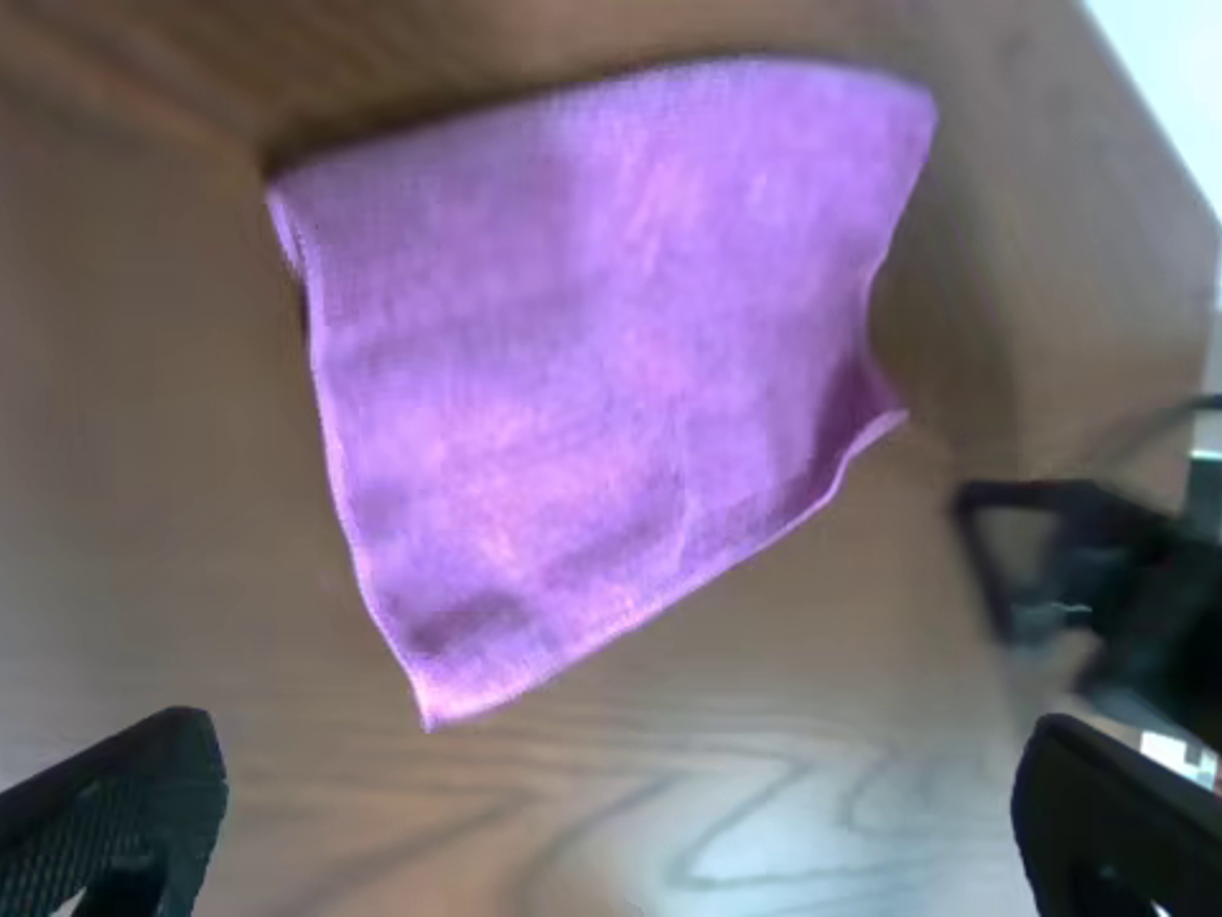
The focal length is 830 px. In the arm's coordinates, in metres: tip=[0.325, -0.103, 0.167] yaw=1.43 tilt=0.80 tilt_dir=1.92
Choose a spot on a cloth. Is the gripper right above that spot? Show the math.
Cloth: pixel (589, 255)
Spot straight below the gripper: (170, 527)
Gap right in the image ~ 0.138 m
Gap up in the image ~ 0.084 m
Image right, in the arm's axes = (cos(yaw), sin(yaw)) = (cos(1.43), sin(1.43)) = (0.140, 0.990)
Image up, in the arm's axes = (-sin(yaw), cos(yaw)) = (-0.990, 0.140)
Move = gap right * image right + gap up * image up = 0.138 * (0.140, 0.990) + 0.084 * (-0.990, 0.140) = (-0.064, 0.148) m
Target = tip + move = (0.325, -0.103) + (-0.064, 0.148) = (0.261, 0.045) m
Length of the move = sqrt((-0.064)**2 + 0.148**2) = 0.161 m
Lined up (within 0.02 m)? 0.161 >= 0.02, so no
